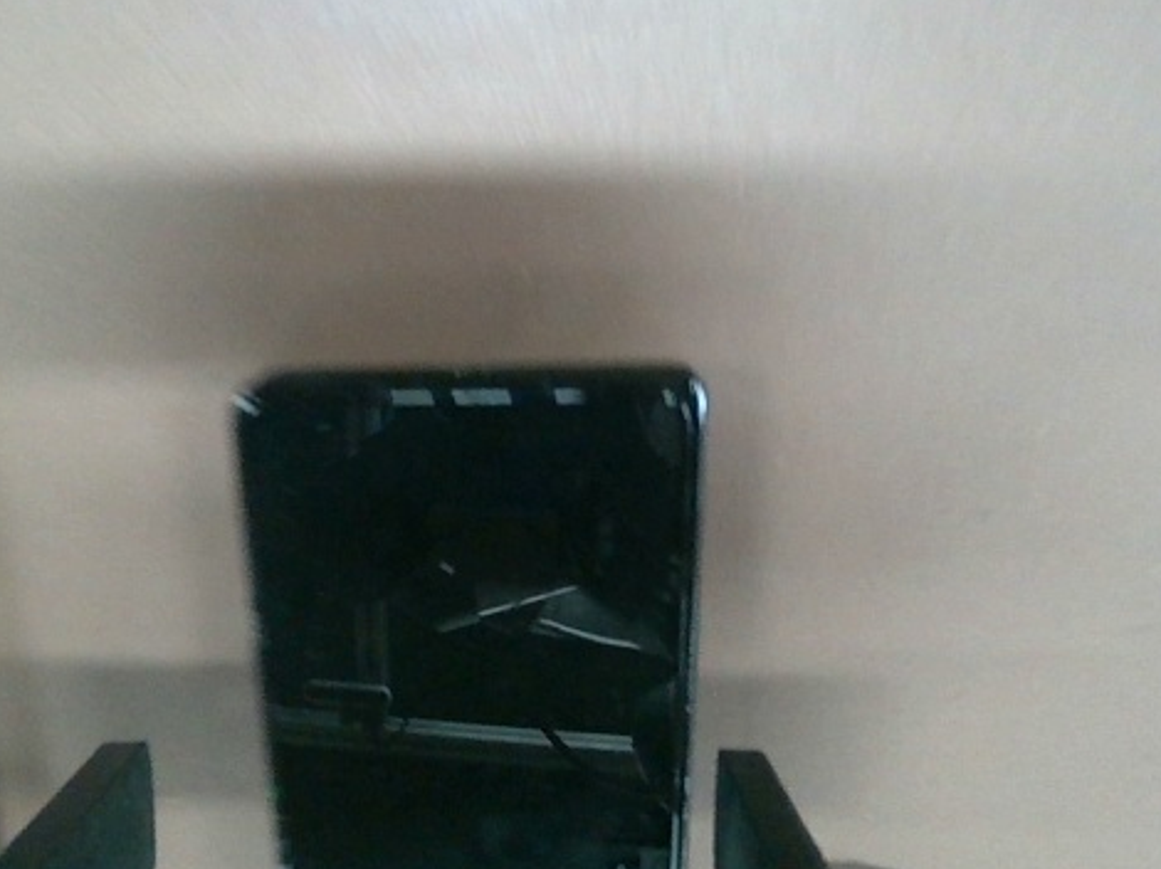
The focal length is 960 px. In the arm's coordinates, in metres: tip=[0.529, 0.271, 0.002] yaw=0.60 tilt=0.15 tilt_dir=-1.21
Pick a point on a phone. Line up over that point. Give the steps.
Phone: pixel (465, 643)
Spot straight below the gripper: (444, 771)
Gap right in the picture ≈ 0.004 m
Gap up in the picture ≈ 0.029 m
Picture right, in the arm's axes = (cos(yaw), sin(yaw)) = (cos(0.60), sin(0.60)) = (0.825, 0.565)
Picture up, in the arm's axes = (-sin(yaw), cos(yaw)) = (-0.565, 0.825)
Move = gap right × picture right + gap up × picture up = 0.004 × (0.825, 0.565) + 0.029 × (-0.565, 0.825) = (-0.013, 0.026) m
Target = tip + move = (0.529, 0.271) + (-0.013, 0.026) = (0.516, 0.297) m
Distance to move = √((-0.013)² + 0.026²) = 0.029 m
Already lined up (within 0.02 m)? 0.029 ≥ 0.02, so no
